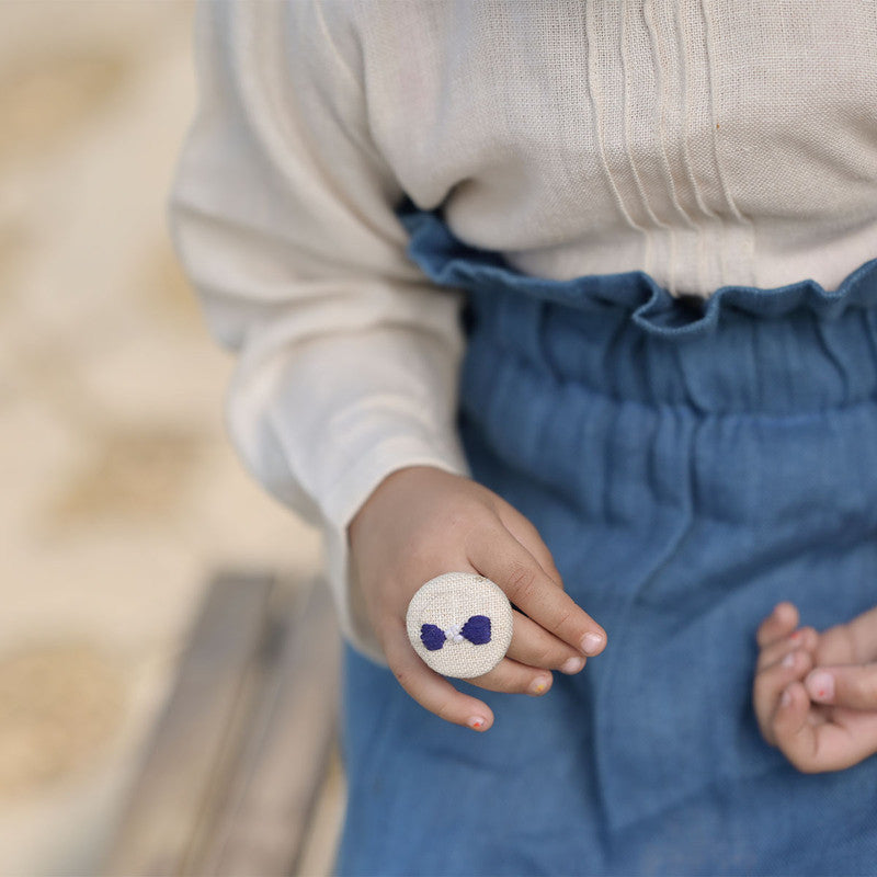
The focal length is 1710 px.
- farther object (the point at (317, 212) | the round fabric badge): point at (317, 212)
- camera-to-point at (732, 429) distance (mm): 669
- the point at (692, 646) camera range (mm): 680
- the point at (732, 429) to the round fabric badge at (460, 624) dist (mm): 148
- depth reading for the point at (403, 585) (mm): 640
